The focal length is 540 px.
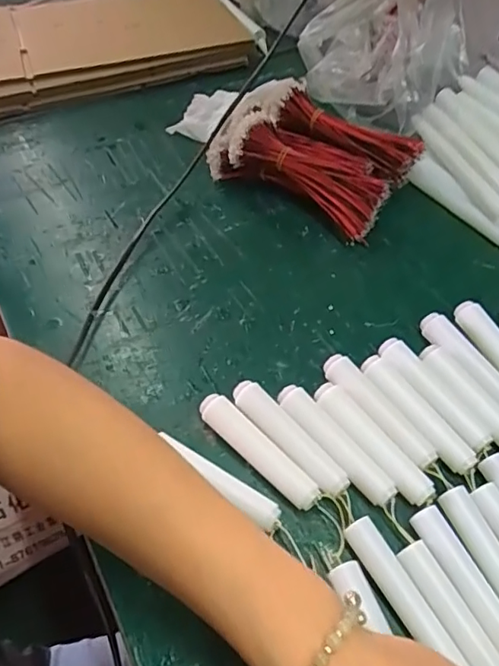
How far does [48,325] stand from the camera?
1.349ft

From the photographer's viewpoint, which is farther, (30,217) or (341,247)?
(30,217)

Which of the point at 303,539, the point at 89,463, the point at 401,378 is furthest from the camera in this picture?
the point at 401,378

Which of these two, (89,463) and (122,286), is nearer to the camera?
(89,463)

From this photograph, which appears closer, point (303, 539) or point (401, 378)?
point (303, 539)

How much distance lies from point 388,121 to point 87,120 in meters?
0.32

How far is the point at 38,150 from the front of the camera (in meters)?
0.57

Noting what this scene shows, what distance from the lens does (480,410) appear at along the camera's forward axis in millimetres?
333

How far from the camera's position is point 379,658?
21.3cm

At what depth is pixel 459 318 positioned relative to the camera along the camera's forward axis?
1.254ft

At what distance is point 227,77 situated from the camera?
2.010ft

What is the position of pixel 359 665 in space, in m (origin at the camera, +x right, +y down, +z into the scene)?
(0.042, 0.127, 0.208)

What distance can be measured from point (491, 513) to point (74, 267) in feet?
1.14

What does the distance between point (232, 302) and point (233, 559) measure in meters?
0.22

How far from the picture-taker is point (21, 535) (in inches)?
37.88

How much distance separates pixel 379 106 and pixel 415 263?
17.6cm

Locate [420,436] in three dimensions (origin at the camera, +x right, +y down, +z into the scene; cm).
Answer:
(10.3, 6.2, 32.8)

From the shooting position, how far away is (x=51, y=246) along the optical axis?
466mm

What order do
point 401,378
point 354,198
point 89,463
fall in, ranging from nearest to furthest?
point 89,463, point 401,378, point 354,198

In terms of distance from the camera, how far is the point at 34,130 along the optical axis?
587 mm

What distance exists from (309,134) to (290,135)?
1.9cm

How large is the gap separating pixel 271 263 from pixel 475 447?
20.7cm

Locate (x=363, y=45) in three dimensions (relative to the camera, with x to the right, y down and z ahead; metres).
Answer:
(0.108, -0.271, 0.512)
